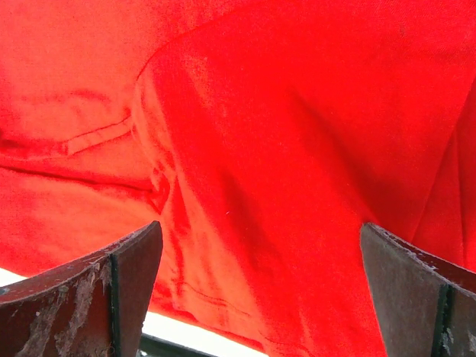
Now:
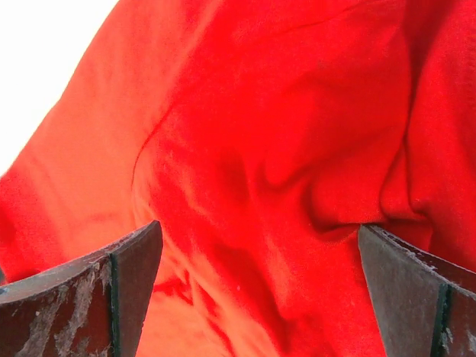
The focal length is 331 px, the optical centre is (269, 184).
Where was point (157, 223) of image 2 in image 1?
moved
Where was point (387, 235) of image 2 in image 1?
on the gripper
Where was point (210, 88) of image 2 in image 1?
out of view
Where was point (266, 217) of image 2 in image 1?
[270, 14]
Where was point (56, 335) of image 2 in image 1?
on the gripper
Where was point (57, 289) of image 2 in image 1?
on the gripper
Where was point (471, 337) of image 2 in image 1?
on the gripper
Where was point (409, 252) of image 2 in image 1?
on the gripper
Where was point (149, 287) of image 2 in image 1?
on the gripper
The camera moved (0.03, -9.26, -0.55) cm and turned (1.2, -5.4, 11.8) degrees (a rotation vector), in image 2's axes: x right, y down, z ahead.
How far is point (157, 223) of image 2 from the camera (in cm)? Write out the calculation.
Same point in image 1: it moved, so can't triangulate
Depth ≈ 14.1 cm
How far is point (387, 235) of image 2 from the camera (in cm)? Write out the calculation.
Same point in image 1: it moves with the camera, so can't triangulate
Depth ≈ 12.5 cm
